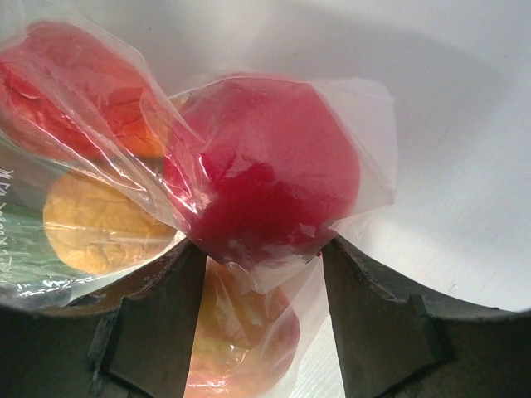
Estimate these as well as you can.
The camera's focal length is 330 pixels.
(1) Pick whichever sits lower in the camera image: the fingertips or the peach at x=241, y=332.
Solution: In the camera image, the peach at x=241, y=332 appears lower than the fingertips.
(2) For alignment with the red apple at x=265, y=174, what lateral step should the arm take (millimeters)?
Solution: 1 millimeter to the right.
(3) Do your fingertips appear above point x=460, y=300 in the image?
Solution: Yes.
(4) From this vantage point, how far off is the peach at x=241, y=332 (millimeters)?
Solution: Roughly 137 millimeters.
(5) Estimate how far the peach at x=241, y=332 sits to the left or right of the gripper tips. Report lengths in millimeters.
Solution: 10 millimeters to the left.
